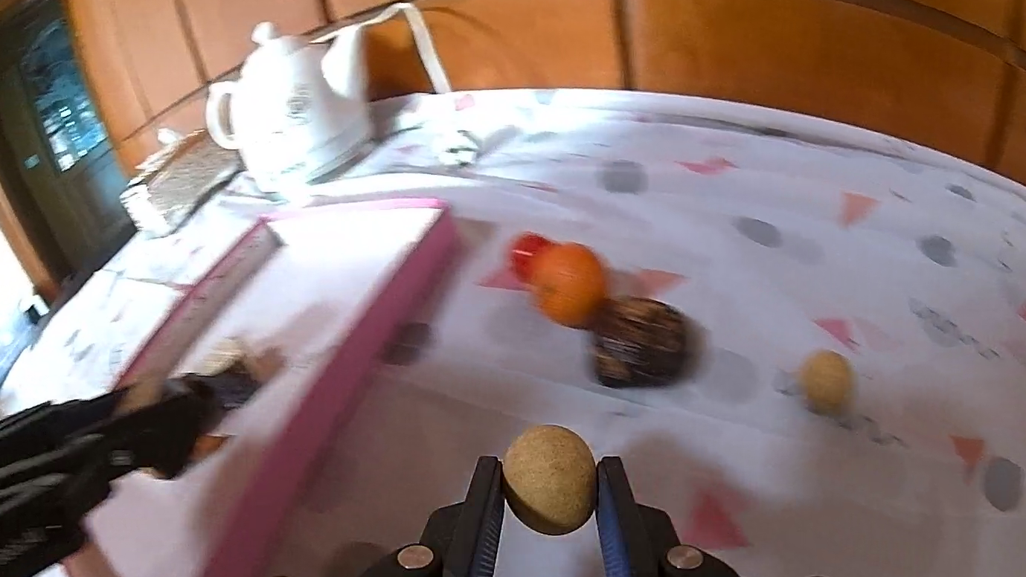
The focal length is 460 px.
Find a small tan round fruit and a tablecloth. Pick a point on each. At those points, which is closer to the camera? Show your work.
Small tan round fruit: at (549, 491), depth ≈ 10.8 cm
Tablecloth: at (819, 498), depth ≈ 14.9 cm
Compare the depths: 10.8 < 14.9
Closer to the camera: small tan round fruit
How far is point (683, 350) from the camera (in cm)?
18.9
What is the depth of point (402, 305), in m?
0.238
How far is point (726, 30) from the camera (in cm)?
32.1
